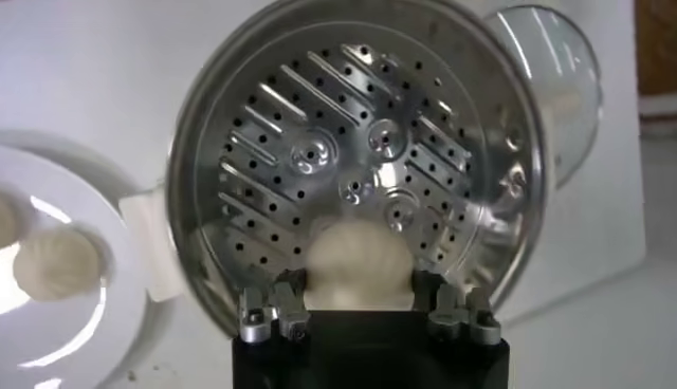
Q: distance between the perforated tray at (349, 138) and the point at (61, 133)? Reply in plain English. -> My estimate is 0.322 m.
What's nearer the camera in this picture, the bun at (357, 263) or the perforated tray at (349, 138)? Reply in plain English. -> The bun is closest.
How far does the camera sit from the point at (587, 195)? Reply in plain English. -> Roughly 0.561 m from the viewpoint.
Quick one: the point at (636, 98) or the point at (262, 264), which is farther out from the camera? Reply in plain English. -> The point at (636, 98), I'd say.
Next, the distance between the bun at (357, 263) and the point at (636, 98). Reply in plain English. -> Best guess: 0.604 m.
